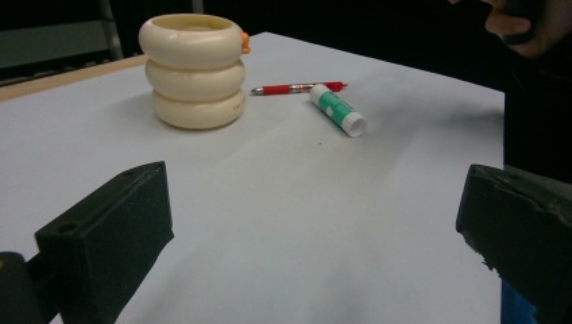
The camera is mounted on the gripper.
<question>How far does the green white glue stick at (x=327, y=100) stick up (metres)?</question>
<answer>0.026 metres.</answer>
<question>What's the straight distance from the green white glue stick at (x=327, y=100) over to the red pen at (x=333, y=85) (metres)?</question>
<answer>0.088 metres.</answer>
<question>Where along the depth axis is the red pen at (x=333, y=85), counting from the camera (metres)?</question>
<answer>0.433 metres.</answer>
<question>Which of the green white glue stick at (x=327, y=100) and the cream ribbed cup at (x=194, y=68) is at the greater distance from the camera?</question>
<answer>The green white glue stick.</answer>
